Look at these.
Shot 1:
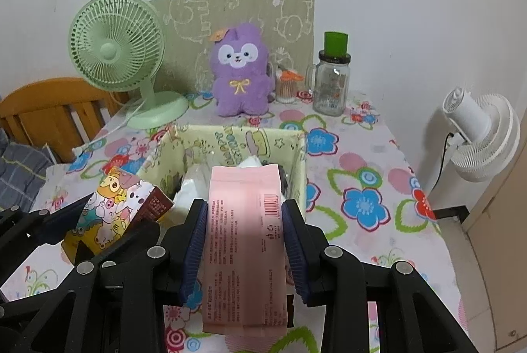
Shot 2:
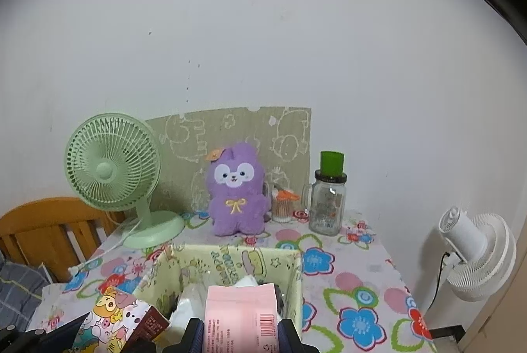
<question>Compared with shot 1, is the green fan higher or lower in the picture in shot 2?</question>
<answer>lower</answer>
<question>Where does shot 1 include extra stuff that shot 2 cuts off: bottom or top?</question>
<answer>bottom</answer>
